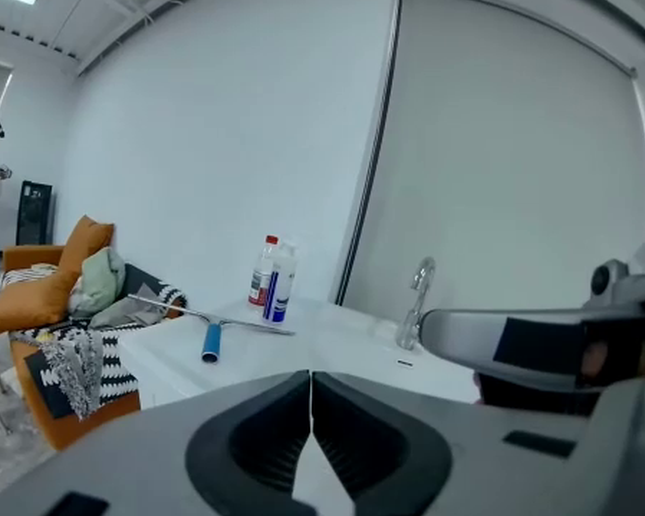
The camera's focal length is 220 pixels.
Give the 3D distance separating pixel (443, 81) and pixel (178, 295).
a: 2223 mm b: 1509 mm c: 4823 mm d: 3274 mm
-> b
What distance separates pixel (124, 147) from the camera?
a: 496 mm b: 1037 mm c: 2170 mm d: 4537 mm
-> b
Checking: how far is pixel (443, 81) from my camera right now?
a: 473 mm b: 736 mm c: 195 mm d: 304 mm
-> b
